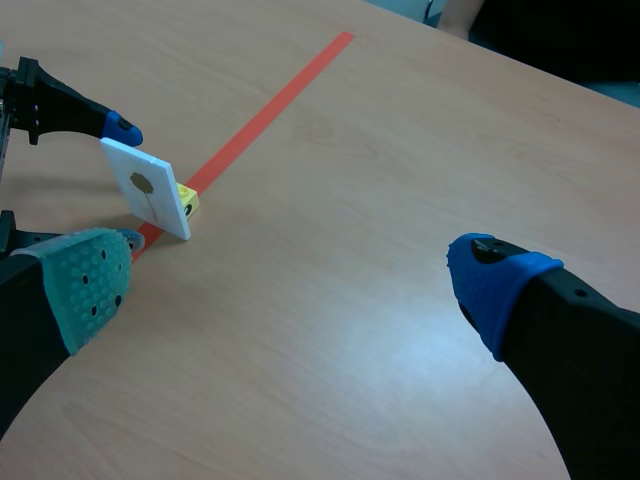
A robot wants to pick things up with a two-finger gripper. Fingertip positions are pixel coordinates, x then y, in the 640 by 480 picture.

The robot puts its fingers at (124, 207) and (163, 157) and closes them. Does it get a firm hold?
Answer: Yes

